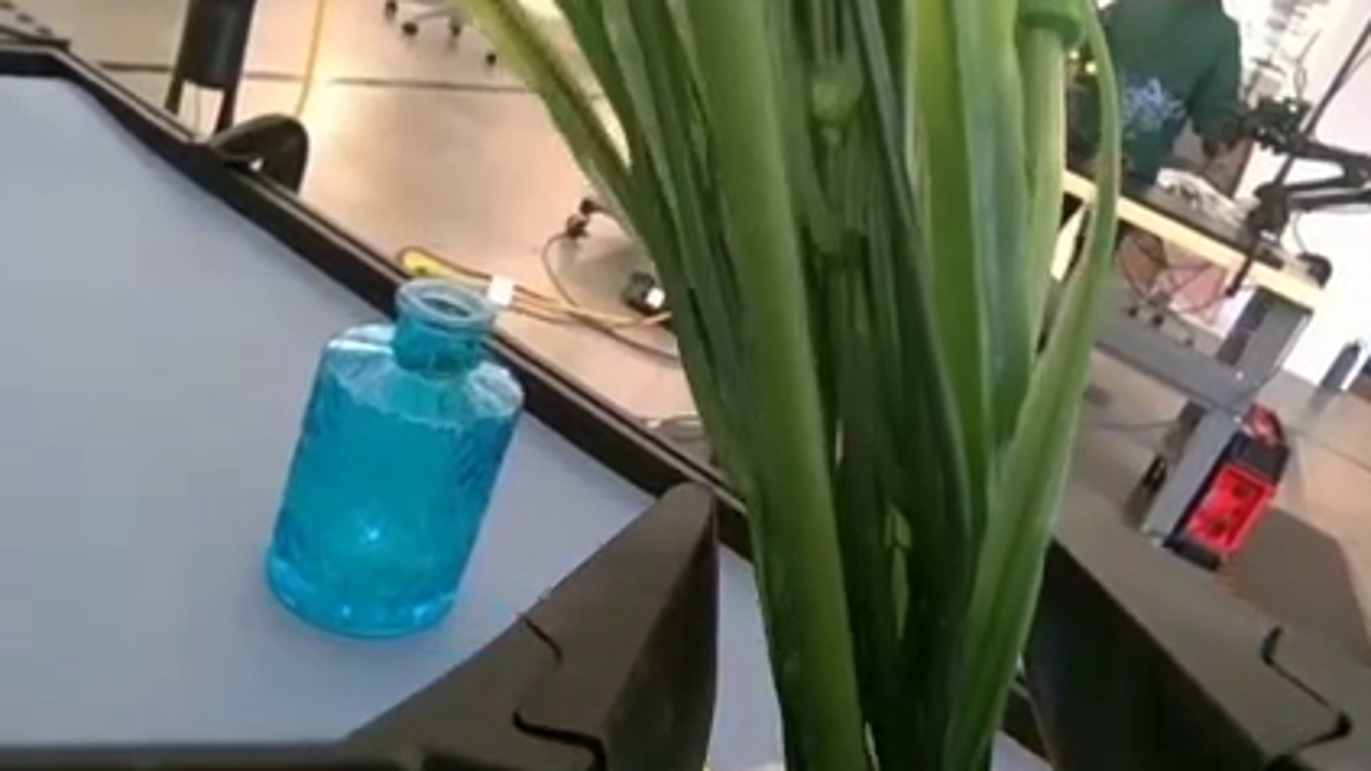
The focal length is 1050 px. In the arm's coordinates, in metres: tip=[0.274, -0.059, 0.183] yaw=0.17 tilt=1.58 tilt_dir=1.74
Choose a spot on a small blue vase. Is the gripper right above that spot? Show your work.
Small blue vase: pixel (393, 471)
Going straight down, the gripper lands: below the picture
Gap right in the picture ≈ -0.086 m
Gap up in the picture ≈ 0.189 m
Picture right, in the arm's axes = (cos(yaw), sin(yaw)) = (cos(0.17), sin(0.17)) = (0.986, 0.169)
Picture up, in the arm's axes = (-sin(yaw), cos(yaw)) = (-0.169, 0.986)
Move = gap right × picture right + gap up × picture up = -0.086 × (0.986, 0.169) + 0.189 × (-0.169, 0.986) = (-0.117, 0.172) m
Target = tip + move = (0.274, -0.059) + (-0.117, 0.172) = (0.157, 0.113) m
Distance to move = √((-0.117)² + 0.172²) = 0.208 m
Lined up (within 0.02 m)? 0.208 ≥ 0.02, so no
